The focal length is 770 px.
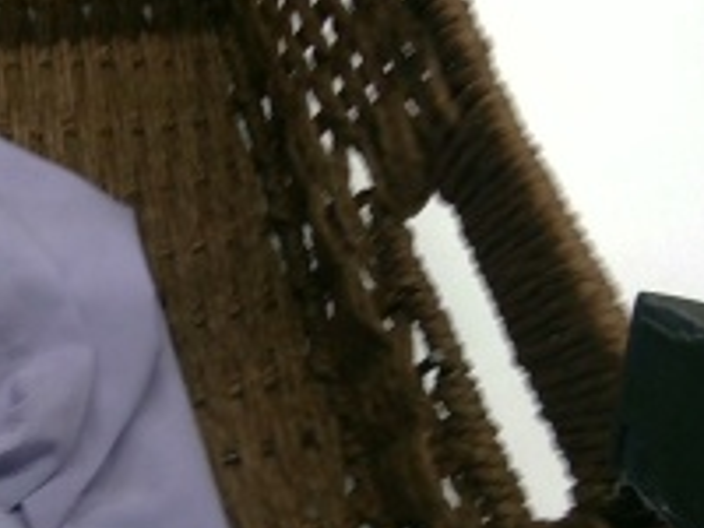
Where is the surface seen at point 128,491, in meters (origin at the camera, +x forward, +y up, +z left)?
(0.191, -0.059, 0.058)

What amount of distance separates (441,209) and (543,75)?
96mm

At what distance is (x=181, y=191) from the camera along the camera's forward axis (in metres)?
0.25

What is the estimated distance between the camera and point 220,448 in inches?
8.59

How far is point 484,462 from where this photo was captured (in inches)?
7.14

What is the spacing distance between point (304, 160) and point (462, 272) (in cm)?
8.4

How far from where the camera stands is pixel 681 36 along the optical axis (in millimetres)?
397

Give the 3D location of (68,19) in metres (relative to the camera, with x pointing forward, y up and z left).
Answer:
(0.268, 0.091, 0.104)

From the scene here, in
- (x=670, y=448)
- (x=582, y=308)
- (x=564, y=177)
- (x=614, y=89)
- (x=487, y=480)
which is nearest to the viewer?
(x=670, y=448)

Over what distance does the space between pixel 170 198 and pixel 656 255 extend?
0.624 ft

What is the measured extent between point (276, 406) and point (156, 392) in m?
0.04

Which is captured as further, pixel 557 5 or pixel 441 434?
pixel 557 5

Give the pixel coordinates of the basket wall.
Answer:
(434, 198)

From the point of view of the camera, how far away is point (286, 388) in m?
0.23

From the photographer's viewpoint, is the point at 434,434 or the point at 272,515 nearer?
the point at 434,434

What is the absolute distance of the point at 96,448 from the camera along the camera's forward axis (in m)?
0.19

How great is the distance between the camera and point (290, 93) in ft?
0.79

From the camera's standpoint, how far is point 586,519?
160 millimetres
